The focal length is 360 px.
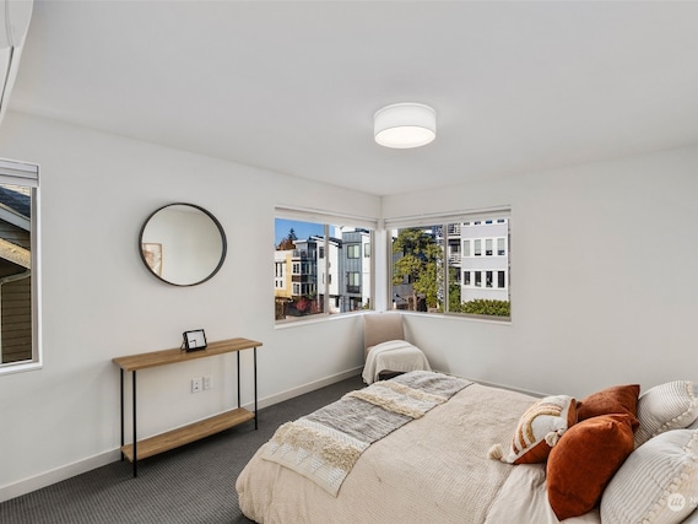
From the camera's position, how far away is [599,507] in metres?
1.32

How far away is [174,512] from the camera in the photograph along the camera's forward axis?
86.7 inches

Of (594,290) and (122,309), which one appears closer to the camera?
(122,309)

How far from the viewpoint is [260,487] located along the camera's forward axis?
6.41 feet

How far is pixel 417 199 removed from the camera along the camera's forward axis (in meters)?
4.76

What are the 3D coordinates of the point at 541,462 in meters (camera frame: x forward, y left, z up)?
(1.66, -0.90, -0.94)

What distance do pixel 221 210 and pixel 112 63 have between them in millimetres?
1678

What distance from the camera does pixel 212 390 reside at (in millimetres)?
3337

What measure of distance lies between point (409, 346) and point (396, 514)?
285 centimetres

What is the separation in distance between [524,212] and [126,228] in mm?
3741

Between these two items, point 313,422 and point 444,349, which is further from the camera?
point 444,349

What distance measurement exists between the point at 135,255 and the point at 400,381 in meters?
2.31

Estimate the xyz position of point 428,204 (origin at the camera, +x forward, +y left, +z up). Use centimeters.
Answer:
(463, -104, 74)

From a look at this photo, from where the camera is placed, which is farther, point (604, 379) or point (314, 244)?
point (314, 244)

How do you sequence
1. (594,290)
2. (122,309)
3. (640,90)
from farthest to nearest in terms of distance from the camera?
(594,290)
(122,309)
(640,90)

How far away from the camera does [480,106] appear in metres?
2.21

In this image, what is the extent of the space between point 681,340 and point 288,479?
133 inches

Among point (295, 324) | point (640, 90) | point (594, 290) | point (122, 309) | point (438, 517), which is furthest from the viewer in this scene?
point (295, 324)

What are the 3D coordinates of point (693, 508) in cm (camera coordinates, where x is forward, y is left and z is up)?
(106, -105, -75)

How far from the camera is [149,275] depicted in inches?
118

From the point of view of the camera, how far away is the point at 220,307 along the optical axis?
135 inches

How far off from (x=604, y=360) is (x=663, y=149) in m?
1.95

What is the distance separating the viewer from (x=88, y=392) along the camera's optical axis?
268 centimetres
